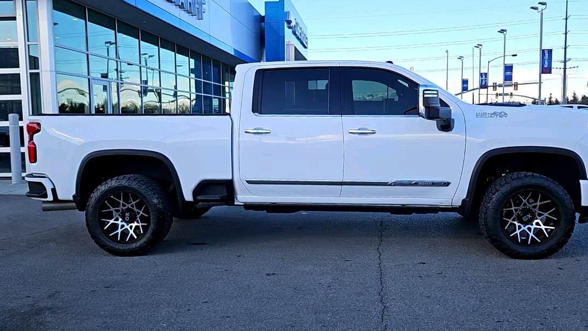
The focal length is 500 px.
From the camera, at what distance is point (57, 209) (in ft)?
18.4

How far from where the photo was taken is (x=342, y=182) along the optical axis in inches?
205

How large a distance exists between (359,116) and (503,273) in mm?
2045

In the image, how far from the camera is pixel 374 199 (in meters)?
5.24

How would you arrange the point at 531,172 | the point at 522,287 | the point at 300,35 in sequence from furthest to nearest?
the point at 300,35
the point at 531,172
the point at 522,287

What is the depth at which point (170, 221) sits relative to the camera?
5.50 metres

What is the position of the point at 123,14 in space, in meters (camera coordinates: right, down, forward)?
(-4.65, -4.13, 13.86)

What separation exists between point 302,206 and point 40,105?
8.78m

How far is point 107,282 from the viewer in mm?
4626

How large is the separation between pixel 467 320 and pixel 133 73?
14017 millimetres

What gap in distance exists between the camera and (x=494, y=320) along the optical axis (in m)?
3.62

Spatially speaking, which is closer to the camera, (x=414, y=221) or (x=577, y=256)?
(x=577, y=256)

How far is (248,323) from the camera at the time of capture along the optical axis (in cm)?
367

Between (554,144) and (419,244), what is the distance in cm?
178

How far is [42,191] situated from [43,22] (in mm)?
7334

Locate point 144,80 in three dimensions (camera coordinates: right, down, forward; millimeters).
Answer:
(-4817, -2758, 16366)

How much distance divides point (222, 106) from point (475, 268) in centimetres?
2191

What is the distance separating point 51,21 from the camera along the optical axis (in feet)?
37.6

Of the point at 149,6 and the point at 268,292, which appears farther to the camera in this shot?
the point at 149,6

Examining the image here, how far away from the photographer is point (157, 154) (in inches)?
211

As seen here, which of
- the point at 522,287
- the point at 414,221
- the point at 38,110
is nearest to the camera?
the point at 522,287

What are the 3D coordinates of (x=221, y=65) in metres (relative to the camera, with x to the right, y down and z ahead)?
(-3.65, -4.98, 25.28)

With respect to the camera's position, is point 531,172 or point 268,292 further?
point 531,172
